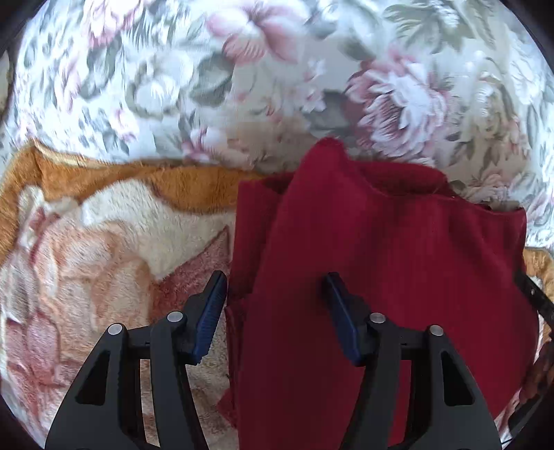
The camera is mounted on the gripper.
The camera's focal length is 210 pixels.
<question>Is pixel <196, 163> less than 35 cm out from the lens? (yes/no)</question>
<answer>Yes</answer>
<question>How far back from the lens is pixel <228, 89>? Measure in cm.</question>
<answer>12.2 cm</answer>
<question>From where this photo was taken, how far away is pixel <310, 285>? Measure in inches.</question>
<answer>4.1 in</answer>
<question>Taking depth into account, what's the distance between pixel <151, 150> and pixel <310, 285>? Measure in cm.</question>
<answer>17.8 cm</answer>
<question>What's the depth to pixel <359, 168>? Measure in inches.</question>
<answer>5.6 in</answer>
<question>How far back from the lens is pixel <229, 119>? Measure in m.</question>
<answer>0.139 m</answer>
